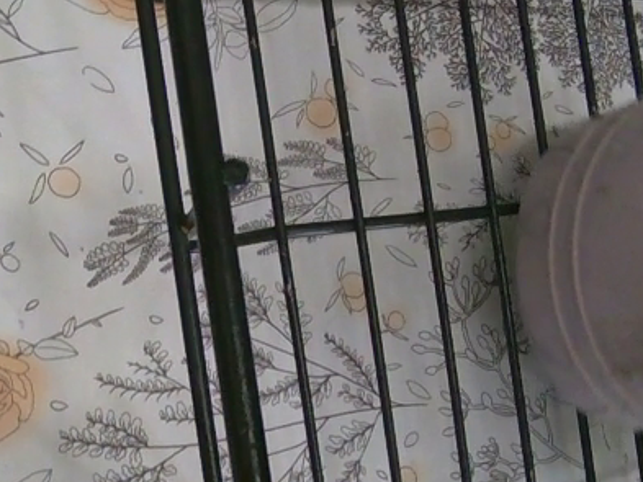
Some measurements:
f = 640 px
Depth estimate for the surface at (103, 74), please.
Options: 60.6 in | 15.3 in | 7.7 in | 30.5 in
7.7 in
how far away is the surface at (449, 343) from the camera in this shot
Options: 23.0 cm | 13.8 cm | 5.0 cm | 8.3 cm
23.0 cm
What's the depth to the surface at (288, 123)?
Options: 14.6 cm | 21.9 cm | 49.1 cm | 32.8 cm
21.9 cm
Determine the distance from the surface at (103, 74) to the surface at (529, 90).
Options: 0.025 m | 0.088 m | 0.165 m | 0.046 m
0.165 m
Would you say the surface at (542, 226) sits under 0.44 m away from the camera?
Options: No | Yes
Yes
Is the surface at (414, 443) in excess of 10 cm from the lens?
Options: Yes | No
Yes
